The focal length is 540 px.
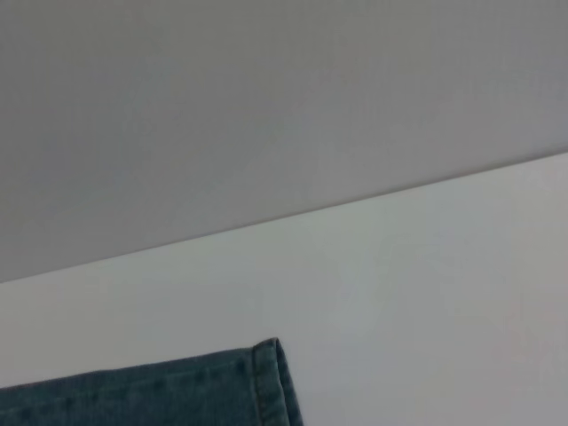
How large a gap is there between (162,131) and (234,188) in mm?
77

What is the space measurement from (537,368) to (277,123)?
24.1cm

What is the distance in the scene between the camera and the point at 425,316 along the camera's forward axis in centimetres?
36.1

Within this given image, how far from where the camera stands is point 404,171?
46.2 cm

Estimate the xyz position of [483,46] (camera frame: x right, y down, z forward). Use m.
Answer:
(0.141, -0.123, 0.396)

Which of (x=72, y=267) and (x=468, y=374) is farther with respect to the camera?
(x=72, y=267)

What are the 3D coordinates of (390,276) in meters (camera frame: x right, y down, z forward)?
(0.074, 0.046, 0.395)

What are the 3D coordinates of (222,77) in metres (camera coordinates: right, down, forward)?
(-0.048, -0.096, 0.380)

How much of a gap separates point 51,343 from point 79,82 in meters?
0.19

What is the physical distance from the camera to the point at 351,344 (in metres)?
0.35

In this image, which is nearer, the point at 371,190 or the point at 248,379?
the point at 248,379

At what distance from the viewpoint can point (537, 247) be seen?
390 millimetres

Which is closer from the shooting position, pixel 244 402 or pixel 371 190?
pixel 244 402

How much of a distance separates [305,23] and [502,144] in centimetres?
20.6

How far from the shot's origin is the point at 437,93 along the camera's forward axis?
41.7 centimetres

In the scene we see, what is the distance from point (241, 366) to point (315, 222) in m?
0.15

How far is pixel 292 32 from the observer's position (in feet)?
1.20

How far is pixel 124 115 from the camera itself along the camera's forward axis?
387 millimetres

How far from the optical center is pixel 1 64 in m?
0.35

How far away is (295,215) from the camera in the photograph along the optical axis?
47.2cm

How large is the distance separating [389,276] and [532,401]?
12.6cm
